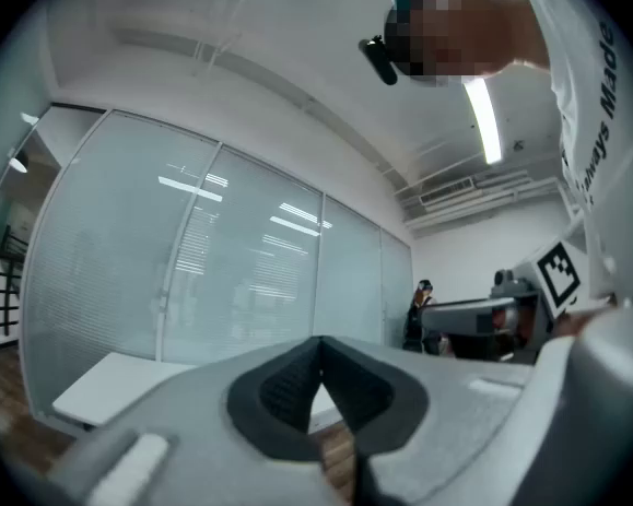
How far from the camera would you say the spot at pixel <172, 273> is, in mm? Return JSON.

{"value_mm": 1037}

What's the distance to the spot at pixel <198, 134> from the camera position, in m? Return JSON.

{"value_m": 1.278}

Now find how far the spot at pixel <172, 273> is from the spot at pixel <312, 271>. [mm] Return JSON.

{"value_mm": 1360}

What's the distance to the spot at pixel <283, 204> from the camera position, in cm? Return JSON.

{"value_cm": 179.4}

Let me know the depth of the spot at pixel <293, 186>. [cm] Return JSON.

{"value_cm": 192.9}

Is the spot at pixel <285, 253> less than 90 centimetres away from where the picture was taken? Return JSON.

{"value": false}

